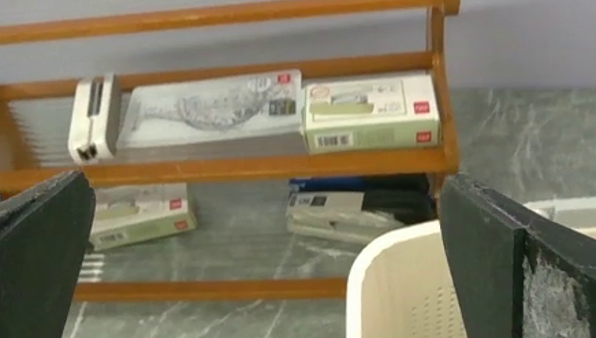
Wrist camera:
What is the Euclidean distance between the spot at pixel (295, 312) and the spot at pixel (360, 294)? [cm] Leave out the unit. 22.7
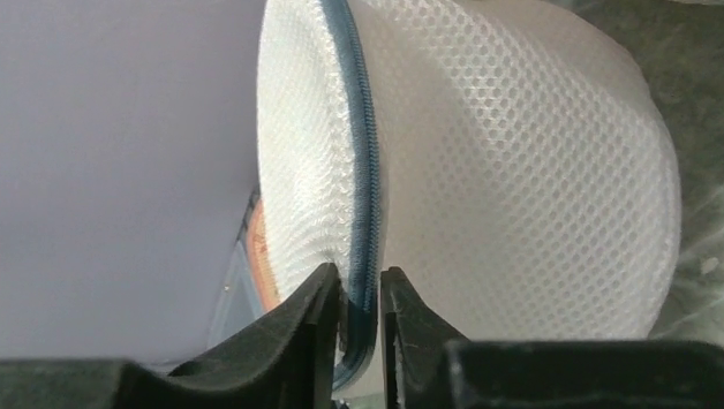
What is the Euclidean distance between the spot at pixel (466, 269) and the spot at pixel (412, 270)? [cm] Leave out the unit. 1.8
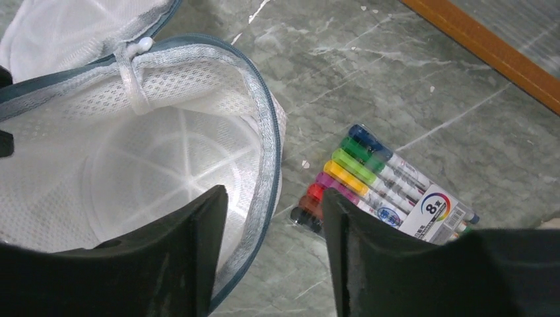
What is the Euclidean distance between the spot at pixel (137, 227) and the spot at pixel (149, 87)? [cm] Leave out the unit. 16.1
